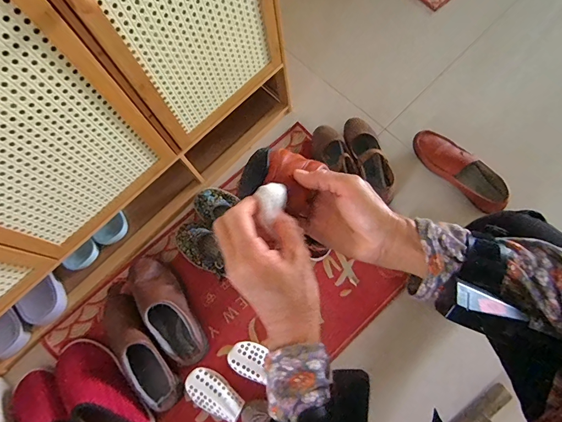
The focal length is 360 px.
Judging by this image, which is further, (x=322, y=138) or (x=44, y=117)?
(x=322, y=138)

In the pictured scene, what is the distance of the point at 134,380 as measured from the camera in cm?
75.3

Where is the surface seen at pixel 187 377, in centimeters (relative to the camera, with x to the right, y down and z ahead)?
(-18.7, 33.7, 75.3)

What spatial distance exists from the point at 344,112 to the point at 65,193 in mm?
685

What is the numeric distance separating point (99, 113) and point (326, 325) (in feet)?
1.935

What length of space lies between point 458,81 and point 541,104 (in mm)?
285

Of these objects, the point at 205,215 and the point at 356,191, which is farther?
the point at 205,215

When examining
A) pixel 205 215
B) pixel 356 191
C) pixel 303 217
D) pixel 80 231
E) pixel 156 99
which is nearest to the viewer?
pixel 356 191

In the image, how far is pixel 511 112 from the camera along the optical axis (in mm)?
1072

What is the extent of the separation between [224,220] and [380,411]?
65.4 centimetres

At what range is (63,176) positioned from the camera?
1.894 feet

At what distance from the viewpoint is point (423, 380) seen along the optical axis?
75.9 cm

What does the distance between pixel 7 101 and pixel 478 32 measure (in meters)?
1.079

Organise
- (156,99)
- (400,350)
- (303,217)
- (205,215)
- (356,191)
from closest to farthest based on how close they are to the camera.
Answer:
1. (356,191)
2. (303,217)
3. (156,99)
4. (400,350)
5. (205,215)

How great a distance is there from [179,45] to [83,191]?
286mm

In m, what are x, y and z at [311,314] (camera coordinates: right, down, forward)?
(0.026, 0.087, 0.303)

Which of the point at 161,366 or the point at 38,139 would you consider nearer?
the point at 38,139

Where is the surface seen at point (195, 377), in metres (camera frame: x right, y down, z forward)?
(-0.172, 0.338, 0.753)

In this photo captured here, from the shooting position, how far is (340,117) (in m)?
0.998

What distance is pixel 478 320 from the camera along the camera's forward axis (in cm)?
28.3

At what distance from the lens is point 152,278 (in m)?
0.804

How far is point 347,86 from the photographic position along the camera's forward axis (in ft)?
3.346

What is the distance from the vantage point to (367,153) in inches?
33.56
